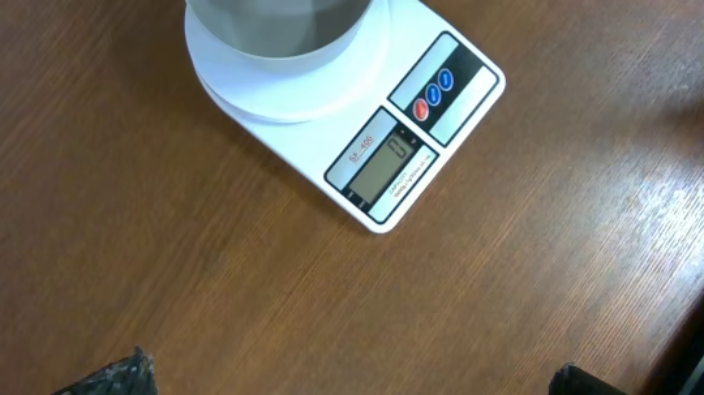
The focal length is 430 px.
Input: does the gripper's pointing line pass within 3 centimeters of the red button located at <423, 110>
Output: No.
Input: does the gripper's pointing line pass within 3.3 centimeters of the scale located at <366, 119>
Output: Yes.
Input: How deep is the red button located at <423, 110> relative to the fingertips, in the gripper's pointing direction?
Output: 24.5 centimeters.
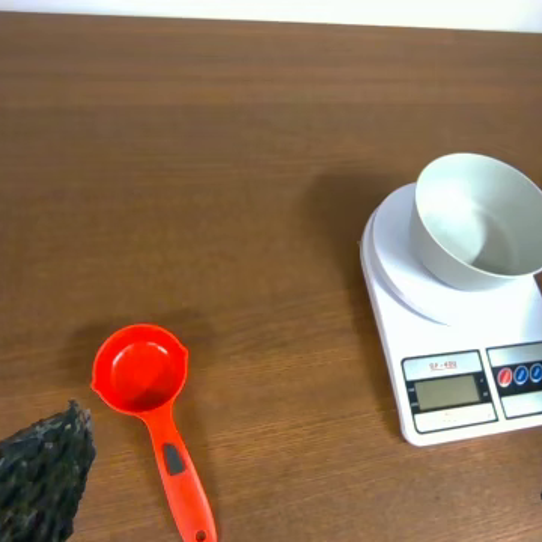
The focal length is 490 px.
Input: How deep is the red button located at <505, 375> relative to the fingertips, in the gripper's pointing direction?
Output: 23.8 centimeters.
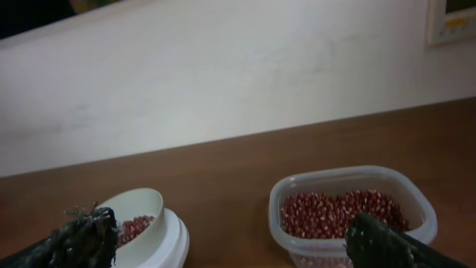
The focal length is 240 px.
Input: How deep is the bowl located at <139, 202> relative to the fingertips, in the gripper's pointing direction?
Output: 21.7 centimeters.
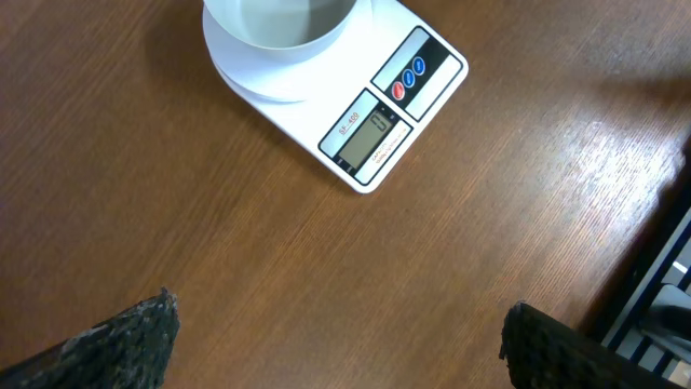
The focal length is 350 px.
Input: How deep is the scale located at <353, 101> relative to the fingertips, in the gripper's pointing direction?
Output: 23.8 centimeters.
